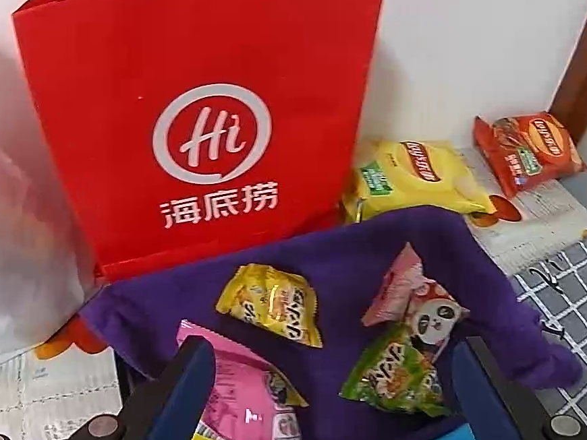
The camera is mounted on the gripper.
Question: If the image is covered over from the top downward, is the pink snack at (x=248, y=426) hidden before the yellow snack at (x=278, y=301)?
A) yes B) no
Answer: B

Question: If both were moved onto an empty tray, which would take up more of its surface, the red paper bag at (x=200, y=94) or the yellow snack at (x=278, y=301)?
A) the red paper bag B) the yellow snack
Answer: A

